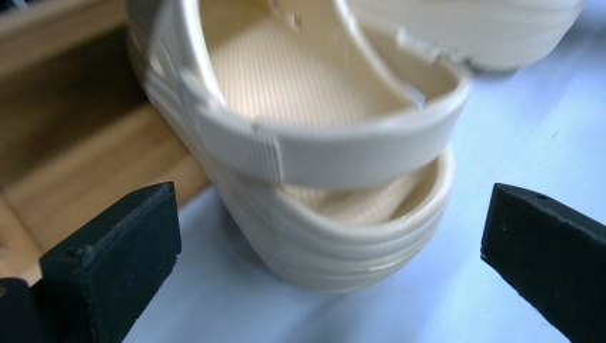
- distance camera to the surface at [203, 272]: 15.4 cm
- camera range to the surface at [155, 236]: 7.7 cm
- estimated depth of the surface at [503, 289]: 15.6 cm
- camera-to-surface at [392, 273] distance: 15.6 cm
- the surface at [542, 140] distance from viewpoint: 21.2 cm
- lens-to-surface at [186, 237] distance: 16.3 cm
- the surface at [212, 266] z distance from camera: 15.6 cm
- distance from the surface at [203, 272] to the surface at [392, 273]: 9.4 cm
